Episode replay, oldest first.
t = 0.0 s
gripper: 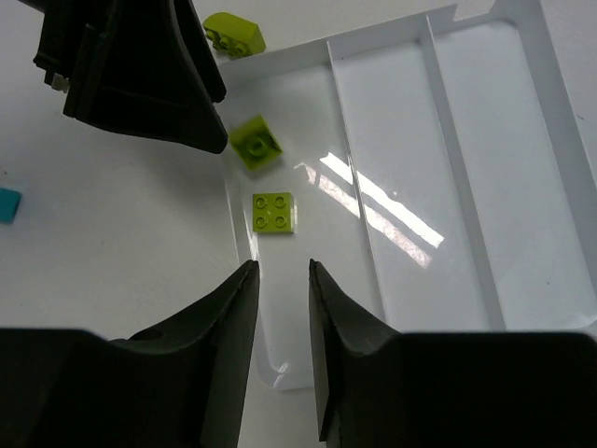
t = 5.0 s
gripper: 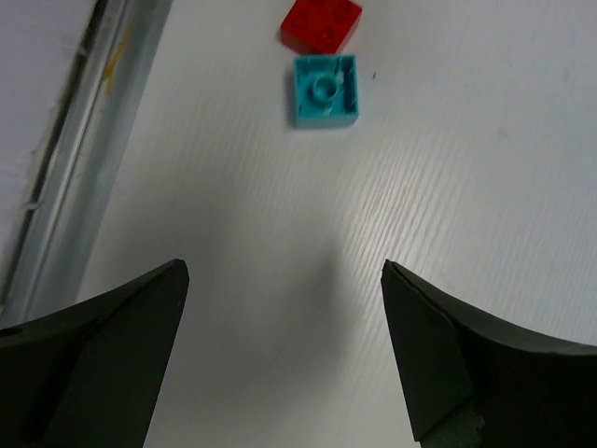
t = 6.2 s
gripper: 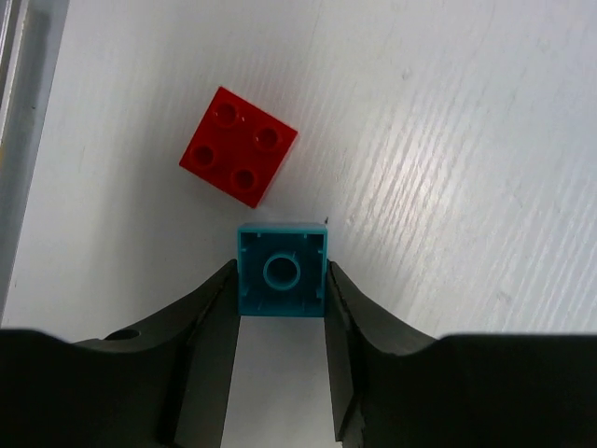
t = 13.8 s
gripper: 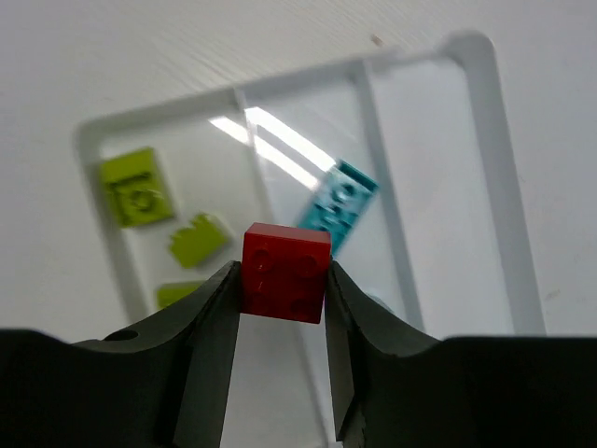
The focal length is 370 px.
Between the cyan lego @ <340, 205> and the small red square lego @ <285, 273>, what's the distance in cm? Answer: roughly 11.9 cm
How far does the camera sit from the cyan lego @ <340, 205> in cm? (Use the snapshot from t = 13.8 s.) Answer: roughly 24.3 cm
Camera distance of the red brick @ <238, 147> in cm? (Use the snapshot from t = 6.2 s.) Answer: roughly 12.5 cm
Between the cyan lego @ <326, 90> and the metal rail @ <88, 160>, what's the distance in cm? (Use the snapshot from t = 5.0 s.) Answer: roughly 13.8 cm
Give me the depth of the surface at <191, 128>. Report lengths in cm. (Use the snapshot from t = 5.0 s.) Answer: roughly 20.4 cm
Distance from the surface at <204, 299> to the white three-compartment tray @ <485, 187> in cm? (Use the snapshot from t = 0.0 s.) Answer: roughly 26.7 cm
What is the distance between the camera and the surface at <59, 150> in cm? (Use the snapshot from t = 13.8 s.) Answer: roughly 24.6 cm
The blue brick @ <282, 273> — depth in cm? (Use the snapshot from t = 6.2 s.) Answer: roughly 13.1 cm
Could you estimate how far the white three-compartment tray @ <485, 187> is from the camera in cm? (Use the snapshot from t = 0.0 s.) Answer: roughly 29.4 cm
